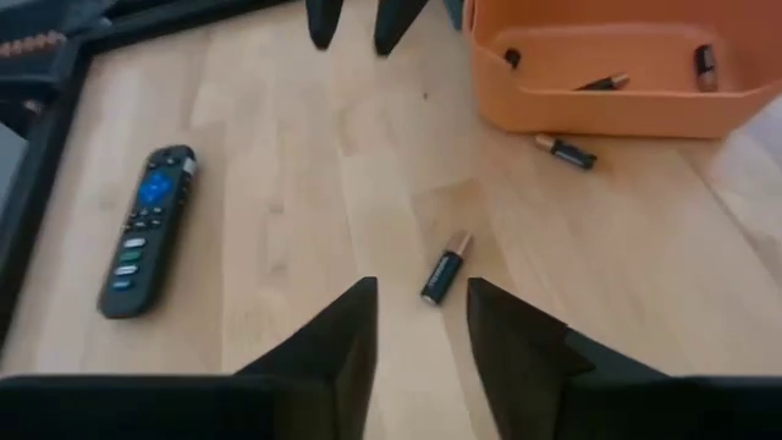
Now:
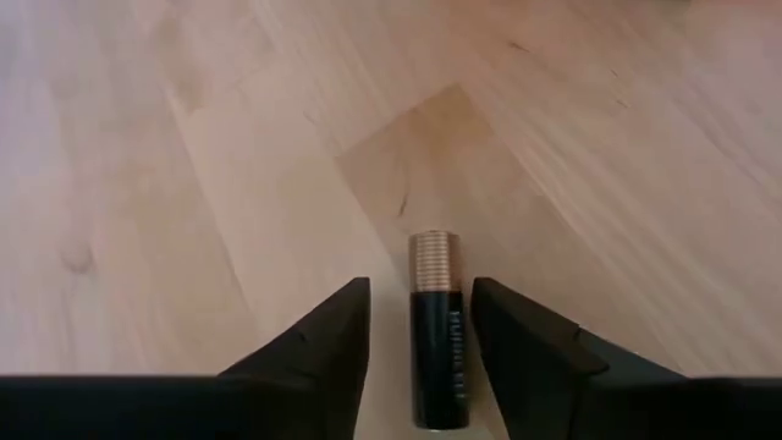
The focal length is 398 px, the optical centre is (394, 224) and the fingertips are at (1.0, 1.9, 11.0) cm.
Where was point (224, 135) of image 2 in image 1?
[360, 172]
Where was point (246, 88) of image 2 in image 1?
[376, 153]
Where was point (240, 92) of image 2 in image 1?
[373, 154]
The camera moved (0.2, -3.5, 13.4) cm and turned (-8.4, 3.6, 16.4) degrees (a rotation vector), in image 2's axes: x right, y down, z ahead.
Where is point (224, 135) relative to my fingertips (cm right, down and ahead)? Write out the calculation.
Same point in image 1: (360, 172)
Lens distortion: small
Without the rotation = (360, 172) rotated by (8.4, -3.6, -16.4) degrees = (311, 127)
Disparity in x = 311 - 224 = 87 px
Pixels from centre = 311 - 394 = -83 px
Depth = (focal length * move right - pixels from centre * move ahead) / disparity = (398 * 0.2 - (-83) * 13.4) / 87 = (79.6 - (-1112.2)) / 87 = 1191.8 / 87 = 13.7 cm
Right of the camera = (x - centre x) * depth / focal length = (224 - 394) * 13.7 / 398 = -5.9 cm
Down from the camera = (y - centre y) * depth / focal length = (135 - 224) * 13.7 / 398 = -3.1 cm
Offset = (right, down, depth) - fingertips = (-5.9, -3.1, 13.7) - (1.0, 1.9, 11.0) = (-6.9, -5.0, 2.7) cm
Would the fingertips close on that exact spot? no
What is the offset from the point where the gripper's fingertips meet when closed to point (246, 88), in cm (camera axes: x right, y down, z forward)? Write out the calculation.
Same point in image 1: (376, 153)
Lens distortion: small
Without the rotation = (376, 153) rotated by (8.4, -3.6, -16.4) degrees = (321, 103)
Disparity in x = 321 - 246 = 75 px
Pixels from centre = 321 - 394 = -73 px
Depth = (focal length * move right - pixels from centre * move ahead) / disparity = (398 * 0.2 - (-73) * 13.4) / 75 = (79.6 - (-978.2)) / 75 = 1057.8 / 75 = 14.1 cm
Right of the camera = (x - centre x) * depth / focal length = (246 - 394) * 14.1 / 398 = -5.2 cm
Down from the camera = (y - centre y) * depth / focal length = (88 - 224) * 14.1 / 398 = -4.8 cm
Offset = (right, down, depth) - fingertips = (-5.2, -4.8, 14.1) - (1.0, 1.9, 11.0) = (-6.2, -6.7, 3.1) cm
Would the fingertips close on that exact spot? no
